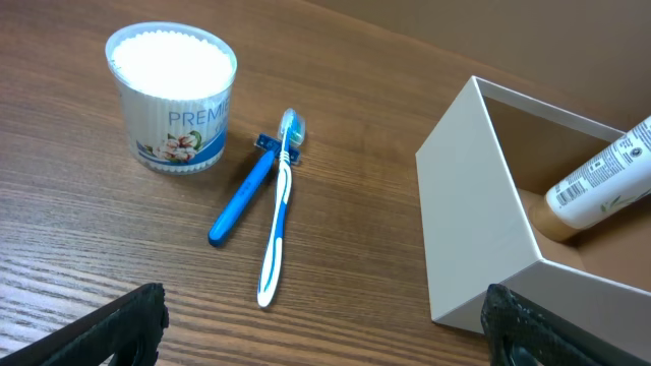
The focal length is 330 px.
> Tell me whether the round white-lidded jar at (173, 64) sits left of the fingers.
Yes
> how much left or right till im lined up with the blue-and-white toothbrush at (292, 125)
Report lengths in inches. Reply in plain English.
Taken left-right from the claw, the blue-and-white toothbrush at (292, 125) is located 1.2 inches left.
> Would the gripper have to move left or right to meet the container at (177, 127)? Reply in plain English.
To line up with the container at (177, 127), the gripper must shift left.
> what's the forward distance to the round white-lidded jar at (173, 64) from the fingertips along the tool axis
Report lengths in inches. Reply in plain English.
The fingertips would draw level with the round white-lidded jar at (173, 64) after a forward move of 6.3 inches.
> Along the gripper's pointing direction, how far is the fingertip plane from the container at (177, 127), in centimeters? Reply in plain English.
Counting only the direction the gripper points, the container at (177, 127) is ahead of the jaw tips by 14.4 centimeters.
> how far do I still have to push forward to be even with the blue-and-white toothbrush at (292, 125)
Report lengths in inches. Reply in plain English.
Only counting the approach direction, the blue-and-white toothbrush at (292, 125) is forward of the fingertip plane by 9.0 inches.
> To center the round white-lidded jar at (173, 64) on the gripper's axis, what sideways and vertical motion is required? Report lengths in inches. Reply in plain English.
Aligning the claw with the round white-lidded jar at (173, 64) in the gripper frame takes 4.0 inches left and 1.9 inches up.
